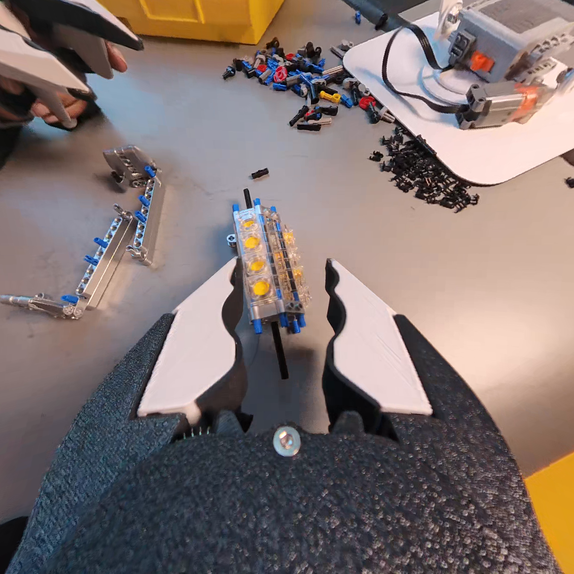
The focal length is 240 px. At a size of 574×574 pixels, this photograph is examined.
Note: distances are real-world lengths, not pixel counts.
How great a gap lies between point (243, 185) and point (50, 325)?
0.198m

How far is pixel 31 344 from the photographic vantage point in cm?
19.0

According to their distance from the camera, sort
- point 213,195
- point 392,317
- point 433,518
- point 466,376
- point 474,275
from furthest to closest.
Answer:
point 213,195, point 474,275, point 466,376, point 392,317, point 433,518

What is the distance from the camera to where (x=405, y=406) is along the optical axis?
0.205 feet

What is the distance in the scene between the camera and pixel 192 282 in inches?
7.67

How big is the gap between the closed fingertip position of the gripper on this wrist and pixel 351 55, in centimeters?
27.9

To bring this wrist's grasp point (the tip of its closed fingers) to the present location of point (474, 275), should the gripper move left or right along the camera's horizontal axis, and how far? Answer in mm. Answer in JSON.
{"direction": "right", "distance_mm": 134}

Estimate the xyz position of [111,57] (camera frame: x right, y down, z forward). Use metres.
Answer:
(-0.150, -0.197, 0.206)

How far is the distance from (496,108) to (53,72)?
326mm

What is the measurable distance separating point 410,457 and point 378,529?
15mm

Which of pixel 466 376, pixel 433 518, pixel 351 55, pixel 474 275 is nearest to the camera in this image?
pixel 433 518

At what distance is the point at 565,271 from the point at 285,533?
0.237 meters

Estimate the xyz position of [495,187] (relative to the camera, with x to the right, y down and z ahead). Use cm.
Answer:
(17.0, -8.1, 19.6)

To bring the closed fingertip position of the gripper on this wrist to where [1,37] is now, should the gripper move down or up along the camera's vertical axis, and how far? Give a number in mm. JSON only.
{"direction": "up", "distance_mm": 142}

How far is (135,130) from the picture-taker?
0.877 ft

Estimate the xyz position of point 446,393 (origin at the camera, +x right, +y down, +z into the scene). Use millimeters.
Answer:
(43, 29, 66)

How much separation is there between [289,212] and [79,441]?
0.623 feet

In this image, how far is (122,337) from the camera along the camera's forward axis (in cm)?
18.4

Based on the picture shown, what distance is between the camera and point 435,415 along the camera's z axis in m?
0.061

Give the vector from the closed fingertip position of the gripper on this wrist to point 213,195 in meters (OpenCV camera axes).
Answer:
(-0.069, -0.071, 0.072)

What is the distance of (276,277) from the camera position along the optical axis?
0.147m

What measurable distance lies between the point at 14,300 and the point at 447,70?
0.406m

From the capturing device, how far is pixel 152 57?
1.034 feet

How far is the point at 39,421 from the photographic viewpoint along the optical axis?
6.62 inches

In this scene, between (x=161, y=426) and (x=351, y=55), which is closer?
(x=161, y=426)

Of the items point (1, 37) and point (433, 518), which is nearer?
point (433, 518)

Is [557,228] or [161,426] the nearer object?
[161,426]
